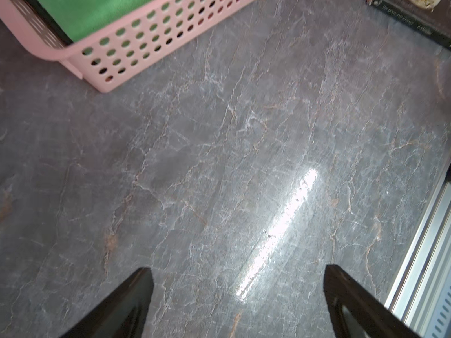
TCP delta to the green cloth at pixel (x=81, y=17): Left 16.7 cm, up 13.1 cm, forward 18.4 cm
gripper aim correction toward the pink perforated basket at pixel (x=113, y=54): Left 11.3 cm, up 9.6 cm
